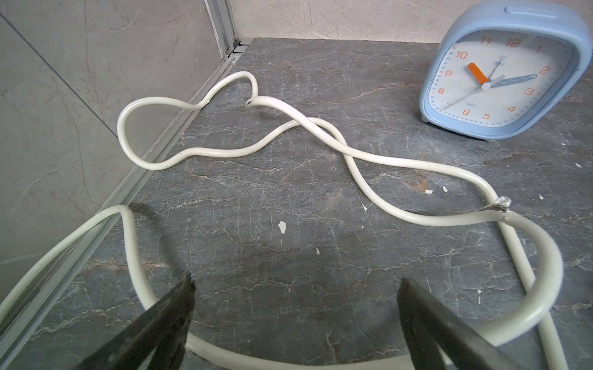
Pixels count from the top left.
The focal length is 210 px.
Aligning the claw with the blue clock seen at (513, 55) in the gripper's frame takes 167 millimeters to the right and 94 millimeters up.
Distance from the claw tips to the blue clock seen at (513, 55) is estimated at 224 millimeters.
